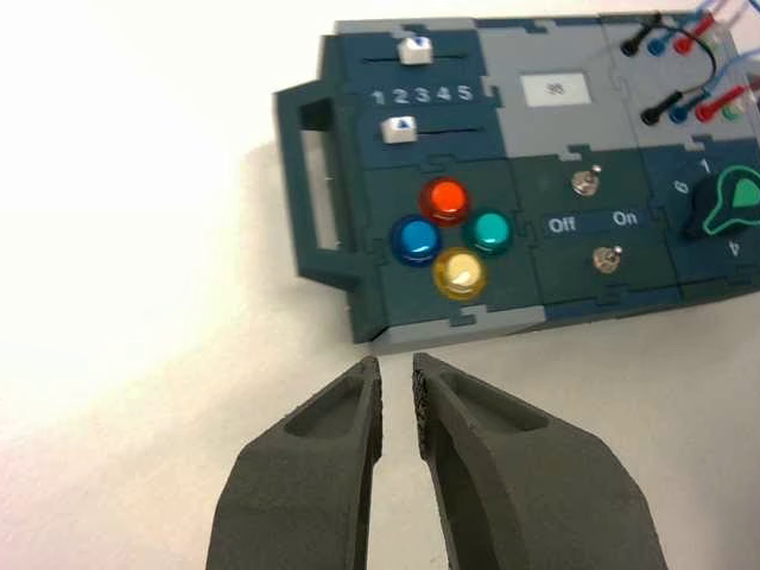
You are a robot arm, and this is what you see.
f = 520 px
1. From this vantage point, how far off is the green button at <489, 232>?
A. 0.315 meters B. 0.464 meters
A.
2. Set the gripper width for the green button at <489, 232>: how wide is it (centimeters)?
2.4 centimeters
